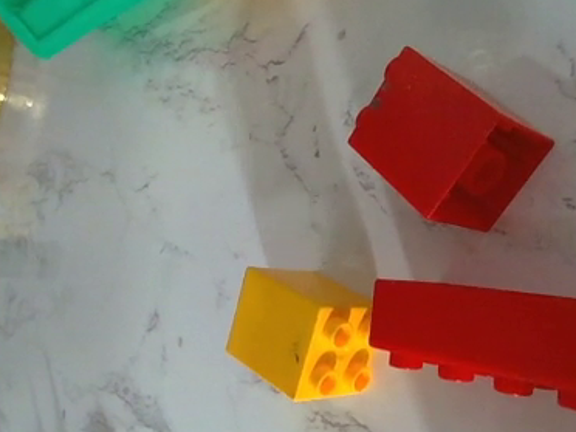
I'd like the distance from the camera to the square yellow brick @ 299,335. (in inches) 7.3 in
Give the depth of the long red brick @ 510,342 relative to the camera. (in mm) 134 mm
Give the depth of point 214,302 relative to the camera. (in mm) 270 mm
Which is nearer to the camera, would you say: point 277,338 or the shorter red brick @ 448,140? The shorter red brick @ 448,140
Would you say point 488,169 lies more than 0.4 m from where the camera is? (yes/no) No
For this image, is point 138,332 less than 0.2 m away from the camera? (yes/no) No
